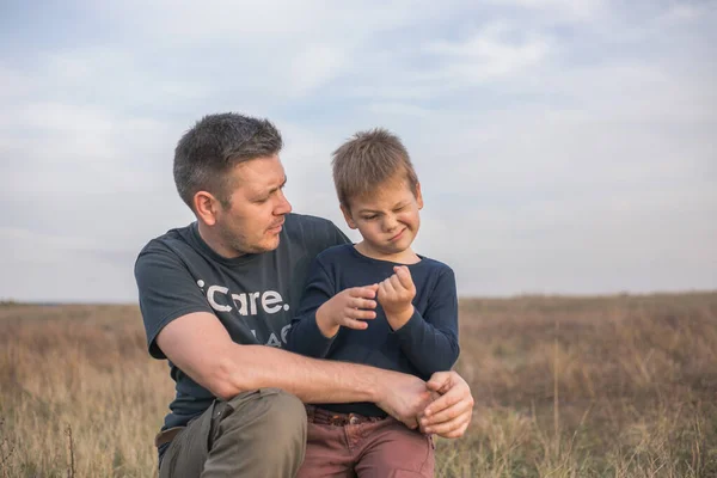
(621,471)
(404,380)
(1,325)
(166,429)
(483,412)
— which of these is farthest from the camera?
(1,325)

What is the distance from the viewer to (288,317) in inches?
136

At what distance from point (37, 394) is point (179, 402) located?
15.9 ft

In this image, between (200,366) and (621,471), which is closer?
(200,366)

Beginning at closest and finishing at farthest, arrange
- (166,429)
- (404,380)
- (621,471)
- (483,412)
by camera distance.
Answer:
1. (404,380)
2. (166,429)
3. (621,471)
4. (483,412)

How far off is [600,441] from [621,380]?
2.66 meters

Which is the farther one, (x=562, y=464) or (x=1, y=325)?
(x=1, y=325)

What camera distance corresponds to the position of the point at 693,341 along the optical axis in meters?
10.2

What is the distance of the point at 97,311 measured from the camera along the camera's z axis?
23.5 metres

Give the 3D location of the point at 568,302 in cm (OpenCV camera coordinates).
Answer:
(761, 232, 2673)

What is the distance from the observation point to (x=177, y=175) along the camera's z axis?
374 cm

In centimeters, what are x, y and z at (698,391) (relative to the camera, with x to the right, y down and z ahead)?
(338, 151, 732)

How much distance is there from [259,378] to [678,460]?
2.87 metres

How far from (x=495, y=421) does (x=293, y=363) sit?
170 inches

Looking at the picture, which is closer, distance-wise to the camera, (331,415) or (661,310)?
(331,415)

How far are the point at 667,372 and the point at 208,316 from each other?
663 centimetres

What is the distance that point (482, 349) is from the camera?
42.1 feet

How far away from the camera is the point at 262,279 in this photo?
138 inches

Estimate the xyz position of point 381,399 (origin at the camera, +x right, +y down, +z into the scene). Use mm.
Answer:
(91, 628, 2881)

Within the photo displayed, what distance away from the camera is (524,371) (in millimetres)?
10070

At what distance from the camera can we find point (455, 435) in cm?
287

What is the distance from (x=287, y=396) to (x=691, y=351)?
8.37 metres

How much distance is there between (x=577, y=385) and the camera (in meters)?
8.41
